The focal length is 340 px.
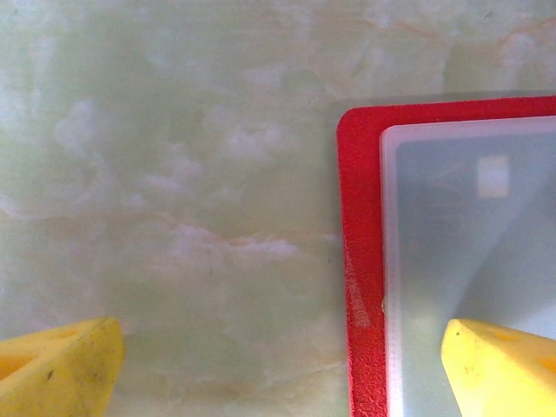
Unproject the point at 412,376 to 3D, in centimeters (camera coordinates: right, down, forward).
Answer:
(3.9, 5.0, 10.0)

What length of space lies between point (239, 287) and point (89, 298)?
0.044 meters

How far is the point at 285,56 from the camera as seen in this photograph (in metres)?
0.096

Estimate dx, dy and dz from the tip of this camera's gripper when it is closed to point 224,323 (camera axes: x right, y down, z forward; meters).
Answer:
(-0.017, 0.004, 0.004)

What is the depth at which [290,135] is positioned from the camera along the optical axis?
0.097 metres

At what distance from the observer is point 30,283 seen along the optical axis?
98mm

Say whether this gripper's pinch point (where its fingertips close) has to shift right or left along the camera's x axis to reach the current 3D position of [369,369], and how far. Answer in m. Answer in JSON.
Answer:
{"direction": "right", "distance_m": 0.026}

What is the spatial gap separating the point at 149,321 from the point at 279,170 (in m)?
0.058

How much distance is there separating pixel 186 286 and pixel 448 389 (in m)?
0.083

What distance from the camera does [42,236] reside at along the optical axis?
9.7 cm

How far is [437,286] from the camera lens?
0.095m

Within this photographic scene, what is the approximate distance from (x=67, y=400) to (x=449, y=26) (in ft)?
0.436

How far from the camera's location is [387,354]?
0.324 ft

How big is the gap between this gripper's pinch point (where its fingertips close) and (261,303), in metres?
0.007

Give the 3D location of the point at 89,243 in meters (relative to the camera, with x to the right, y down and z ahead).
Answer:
(-0.054, 0.010, 0.098)

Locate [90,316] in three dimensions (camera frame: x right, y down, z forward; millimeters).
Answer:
(-54, 32, 98)

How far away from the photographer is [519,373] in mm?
66

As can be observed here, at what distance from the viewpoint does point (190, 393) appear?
10.0cm

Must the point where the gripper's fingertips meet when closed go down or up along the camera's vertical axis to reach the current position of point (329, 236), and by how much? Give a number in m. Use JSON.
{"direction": "up", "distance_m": 0.022}

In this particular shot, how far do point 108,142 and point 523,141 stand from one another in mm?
114

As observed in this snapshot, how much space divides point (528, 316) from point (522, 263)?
16mm

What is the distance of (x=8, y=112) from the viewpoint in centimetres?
9.6
